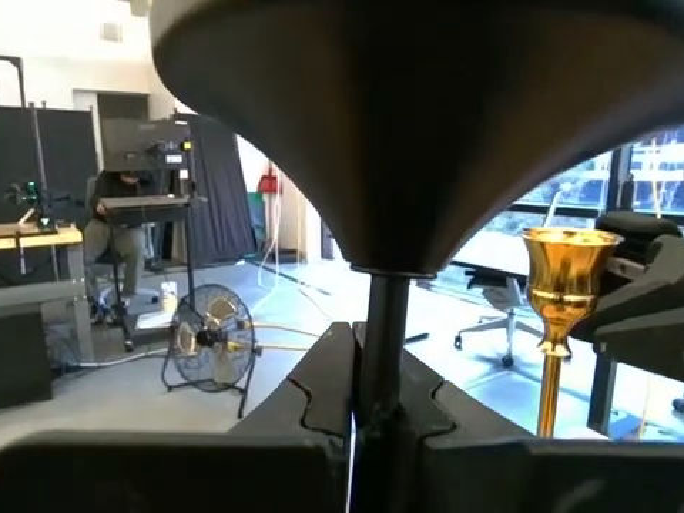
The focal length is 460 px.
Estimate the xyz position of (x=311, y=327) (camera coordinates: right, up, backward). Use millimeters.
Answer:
(-234, -524, -3415)

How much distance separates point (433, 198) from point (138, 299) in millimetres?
3516

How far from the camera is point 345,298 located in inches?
161.26

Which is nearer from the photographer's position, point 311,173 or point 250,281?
point 311,173

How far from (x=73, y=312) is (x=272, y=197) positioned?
125.35 inches

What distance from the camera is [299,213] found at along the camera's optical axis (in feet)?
17.52

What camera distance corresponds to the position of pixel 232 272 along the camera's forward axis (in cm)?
491.3

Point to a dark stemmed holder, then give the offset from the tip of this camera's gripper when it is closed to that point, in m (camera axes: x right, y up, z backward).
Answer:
[386, 143], offset (0.005, 0.036, 0.046)

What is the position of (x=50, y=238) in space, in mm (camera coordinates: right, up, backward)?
(-1566, 96, -2346)

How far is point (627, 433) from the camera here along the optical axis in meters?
2.12

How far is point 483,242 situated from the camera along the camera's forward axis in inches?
94.08

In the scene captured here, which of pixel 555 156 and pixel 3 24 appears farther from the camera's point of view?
pixel 3 24

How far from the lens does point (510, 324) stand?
305.3 cm

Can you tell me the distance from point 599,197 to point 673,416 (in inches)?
55.66

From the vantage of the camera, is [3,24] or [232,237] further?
[232,237]

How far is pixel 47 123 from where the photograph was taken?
149.34 inches

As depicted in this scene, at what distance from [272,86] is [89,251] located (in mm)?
3308

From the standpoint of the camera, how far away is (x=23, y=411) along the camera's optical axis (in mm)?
2155
